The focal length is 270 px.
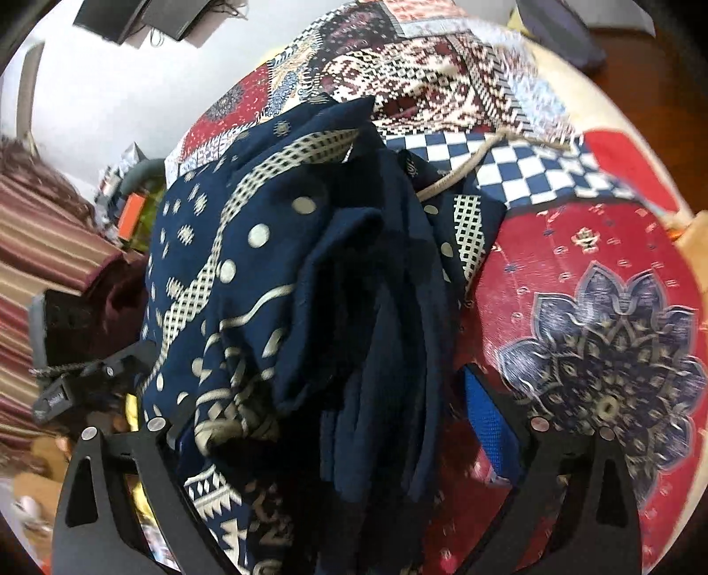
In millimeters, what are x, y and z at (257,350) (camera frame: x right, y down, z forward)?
(-28, 18, 81)

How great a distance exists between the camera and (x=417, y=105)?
218 millimetres

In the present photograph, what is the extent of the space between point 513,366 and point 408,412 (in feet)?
0.167

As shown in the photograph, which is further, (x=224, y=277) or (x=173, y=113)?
(x=173, y=113)

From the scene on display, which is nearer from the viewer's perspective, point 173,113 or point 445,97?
point 445,97

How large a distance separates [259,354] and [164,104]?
1667 millimetres

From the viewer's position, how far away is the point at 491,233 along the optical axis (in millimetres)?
122

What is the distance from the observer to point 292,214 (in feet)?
0.283

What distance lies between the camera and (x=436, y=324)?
98mm

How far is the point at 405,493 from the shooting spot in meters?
0.083

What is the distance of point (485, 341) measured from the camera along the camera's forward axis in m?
0.110

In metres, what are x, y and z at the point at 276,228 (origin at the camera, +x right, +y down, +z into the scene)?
(-0.022, -0.021, 0.085)

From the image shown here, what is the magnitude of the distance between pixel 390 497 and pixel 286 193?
0.119 meters

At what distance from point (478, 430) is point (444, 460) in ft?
0.092

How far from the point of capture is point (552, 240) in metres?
0.101

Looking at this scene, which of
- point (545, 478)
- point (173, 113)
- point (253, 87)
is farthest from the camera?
point (173, 113)

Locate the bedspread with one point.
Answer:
(597, 309)

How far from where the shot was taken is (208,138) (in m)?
0.450
